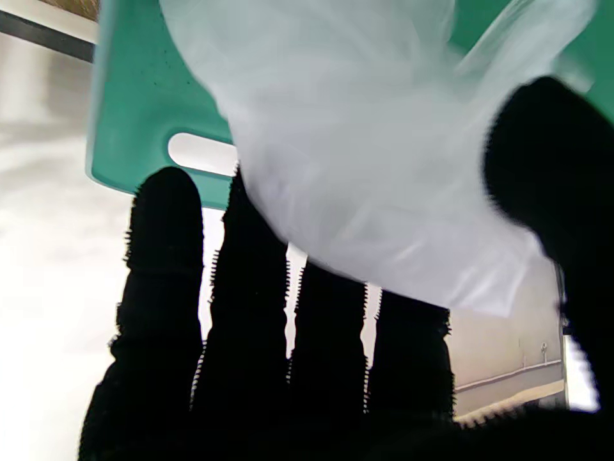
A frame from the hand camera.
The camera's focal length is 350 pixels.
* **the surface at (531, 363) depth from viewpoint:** 78.6 centimeters.
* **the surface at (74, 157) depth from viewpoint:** 34.0 centimeters.
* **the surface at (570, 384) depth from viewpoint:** 89.9 centimeters.
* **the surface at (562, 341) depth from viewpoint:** 89.3 centimeters.
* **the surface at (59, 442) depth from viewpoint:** 32.0 centimeters.
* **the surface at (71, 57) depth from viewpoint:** 34.0 centimeters.
